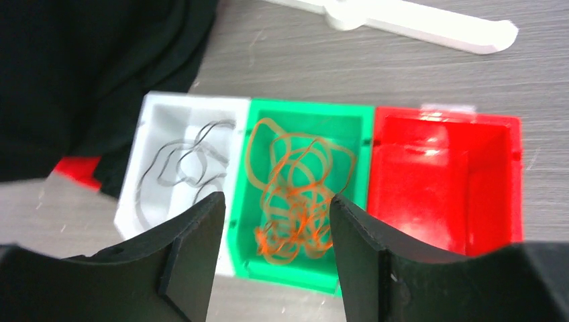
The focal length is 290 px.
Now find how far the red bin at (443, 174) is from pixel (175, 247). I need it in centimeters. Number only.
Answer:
31.1
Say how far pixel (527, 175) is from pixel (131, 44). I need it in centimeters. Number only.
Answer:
46.1
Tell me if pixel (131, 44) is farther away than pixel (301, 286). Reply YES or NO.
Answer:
YES.
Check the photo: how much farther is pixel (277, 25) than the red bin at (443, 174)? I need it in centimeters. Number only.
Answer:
8.0
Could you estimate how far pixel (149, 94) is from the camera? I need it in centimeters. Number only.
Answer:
31.5
